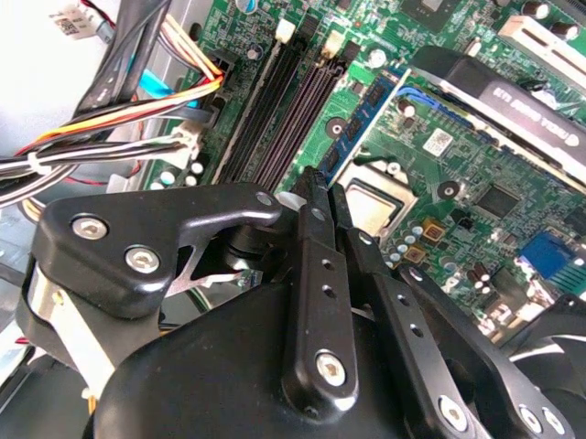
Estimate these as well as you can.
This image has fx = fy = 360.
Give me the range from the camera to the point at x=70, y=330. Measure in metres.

Estimated at 0.071 m.

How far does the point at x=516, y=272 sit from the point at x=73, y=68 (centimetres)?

Around 28.8 cm, point to point.

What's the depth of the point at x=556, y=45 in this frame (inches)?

Roughly 6.1 in from the viewpoint.

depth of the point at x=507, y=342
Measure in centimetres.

The depth is 19.6 cm.

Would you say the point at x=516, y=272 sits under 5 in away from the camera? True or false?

False.

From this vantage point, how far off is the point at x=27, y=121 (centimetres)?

It's 20.7 cm away.

